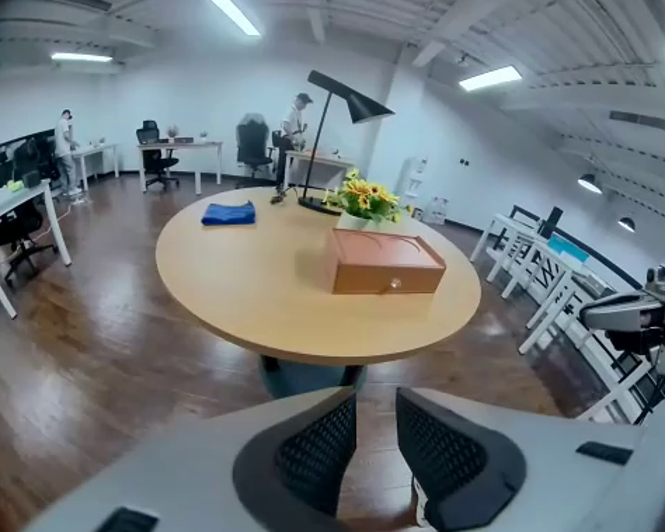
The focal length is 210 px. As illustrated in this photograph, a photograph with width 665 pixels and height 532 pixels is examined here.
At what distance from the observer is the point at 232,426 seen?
0.209ft

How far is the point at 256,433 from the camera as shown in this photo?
60 millimetres

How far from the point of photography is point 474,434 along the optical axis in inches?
1.79

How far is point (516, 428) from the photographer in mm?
40

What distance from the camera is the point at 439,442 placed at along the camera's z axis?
0.06 m

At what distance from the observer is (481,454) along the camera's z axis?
3.8 cm

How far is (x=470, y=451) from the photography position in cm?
4.4
